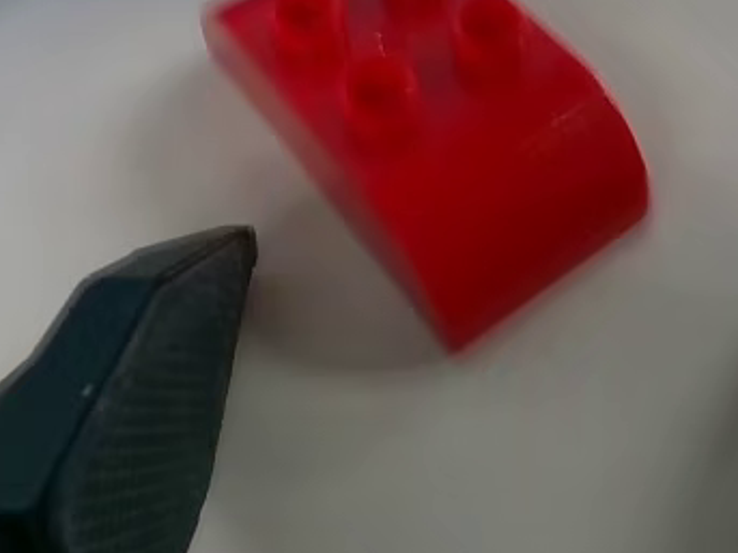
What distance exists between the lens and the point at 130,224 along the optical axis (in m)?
0.12

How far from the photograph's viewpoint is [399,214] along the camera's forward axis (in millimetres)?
94

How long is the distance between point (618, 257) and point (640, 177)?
0.038 ft

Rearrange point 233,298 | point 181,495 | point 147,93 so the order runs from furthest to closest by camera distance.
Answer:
point 147,93
point 233,298
point 181,495

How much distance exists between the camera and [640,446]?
3.67 inches

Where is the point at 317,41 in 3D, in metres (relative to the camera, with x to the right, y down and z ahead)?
(-0.006, -0.029, 0.104)

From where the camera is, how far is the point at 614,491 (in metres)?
0.09

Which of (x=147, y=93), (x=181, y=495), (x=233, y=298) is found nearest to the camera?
(x=181, y=495)

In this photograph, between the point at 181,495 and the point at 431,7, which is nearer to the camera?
the point at 181,495

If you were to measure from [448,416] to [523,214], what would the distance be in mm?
25

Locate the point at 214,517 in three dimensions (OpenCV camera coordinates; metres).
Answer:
(-0.016, 0.026, 0.097)

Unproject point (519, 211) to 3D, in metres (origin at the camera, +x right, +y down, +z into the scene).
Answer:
(0.017, -0.007, 0.096)

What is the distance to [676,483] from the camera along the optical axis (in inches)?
3.56

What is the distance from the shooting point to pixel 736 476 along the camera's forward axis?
3.51 inches

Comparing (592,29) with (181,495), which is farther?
(592,29)

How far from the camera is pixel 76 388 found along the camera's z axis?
69 millimetres

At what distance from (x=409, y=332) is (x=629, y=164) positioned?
0.03 meters

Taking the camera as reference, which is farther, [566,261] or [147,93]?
[147,93]

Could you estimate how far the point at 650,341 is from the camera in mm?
99

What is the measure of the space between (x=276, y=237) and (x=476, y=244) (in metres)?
0.03

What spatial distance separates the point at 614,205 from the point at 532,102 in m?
0.02

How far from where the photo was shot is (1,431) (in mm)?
67
